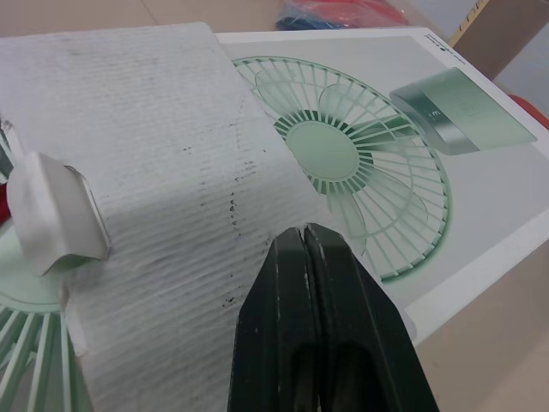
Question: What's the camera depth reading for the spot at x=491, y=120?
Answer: The spot at x=491, y=120 sits about 176 mm away.

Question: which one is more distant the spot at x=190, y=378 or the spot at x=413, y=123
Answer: The spot at x=413, y=123 is further away.

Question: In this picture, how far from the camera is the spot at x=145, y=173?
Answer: The spot at x=145, y=173 sits about 102 mm away.

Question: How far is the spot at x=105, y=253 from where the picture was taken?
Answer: That's 86 mm.

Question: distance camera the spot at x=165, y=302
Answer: Estimated at 83 mm.

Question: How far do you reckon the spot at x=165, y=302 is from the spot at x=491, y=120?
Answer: My estimate is 182 mm.

